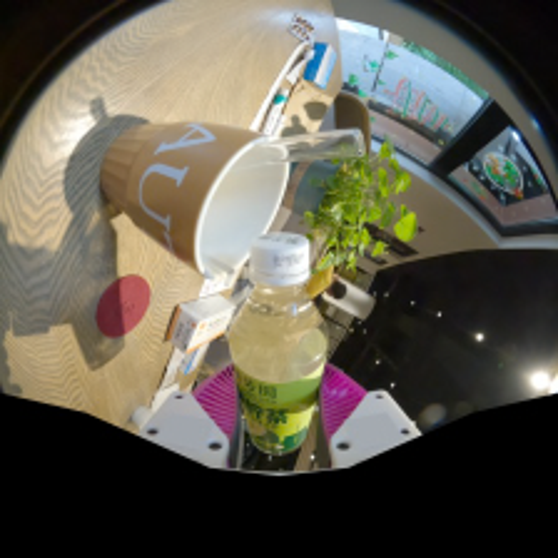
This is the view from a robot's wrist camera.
How far does the camera sit from the small green leafy plant at pixel <357, 205>?
(a) 36.1 centimeters
(b) 20.2 centimeters
a
How far does the camera sit from the large tan paper cup at pixel <205, 188>?
(a) 13.3 centimeters
(b) 7.7 centimeters
(c) 2.6 centimeters
(d) 4.4 centimeters
b
How far does the camera sit from pixel <272, 103>?
(a) 50.7 centimeters
(b) 24.8 centimeters
b
How far does the camera sit from pixel <170, 290>?
(a) 45.0 centimeters
(b) 29.6 centimeters
(c) 68.4 centimeters
b
How far does the camera sit from pixel <198, 432>?
(a) 6.5 centimeters
(b) 12.6 centimeters
a
How far does the camera sit from pixel <335, 175>?
(a) 36.3 centimeters
(b) 18.2 centimeters
(c) 72.4 centimeters
a
dist the small green leafy plant at pixel <357, 205> to the large tan paper cup at pixel <205, 188>?
(a) 34.4 centimeters
(b) 68.5 centimeters
a
